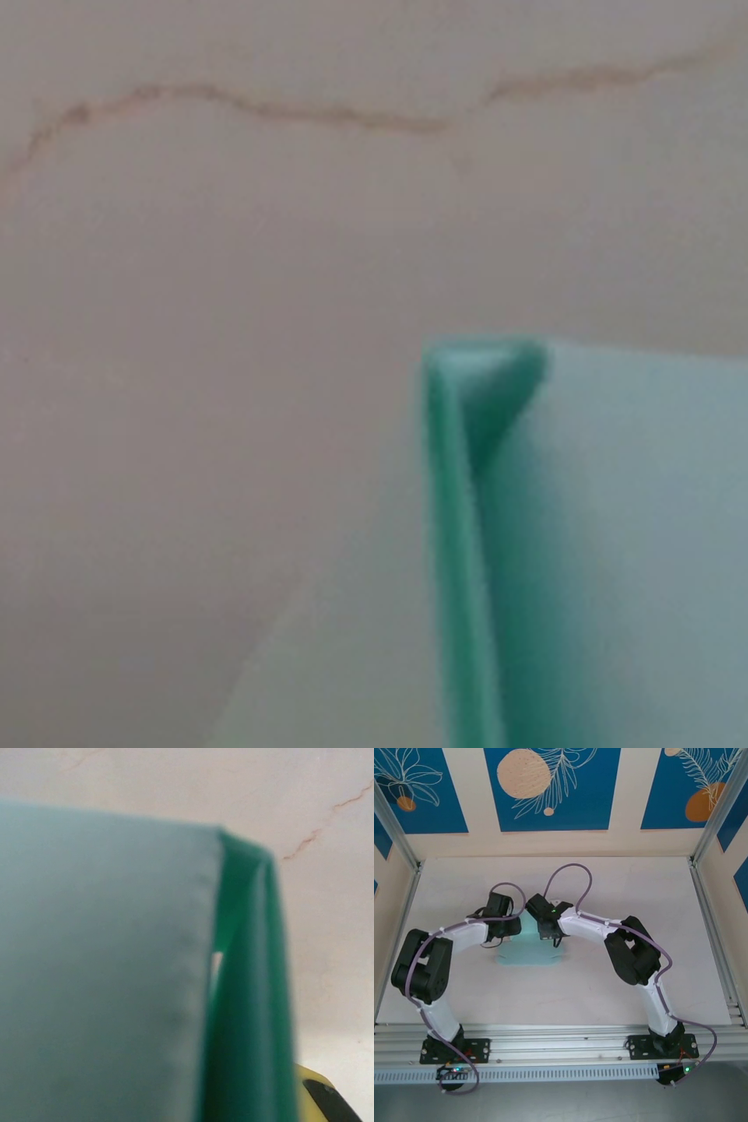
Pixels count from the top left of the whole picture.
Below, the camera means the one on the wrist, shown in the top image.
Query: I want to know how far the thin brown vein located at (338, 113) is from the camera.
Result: 14.3 cm
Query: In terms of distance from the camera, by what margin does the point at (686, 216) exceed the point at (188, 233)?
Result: 2.1 cm
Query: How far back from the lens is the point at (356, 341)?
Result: 13.9 cm
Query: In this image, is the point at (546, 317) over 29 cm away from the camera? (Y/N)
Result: N
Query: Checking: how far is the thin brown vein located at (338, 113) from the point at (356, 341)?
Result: 2.3 cm
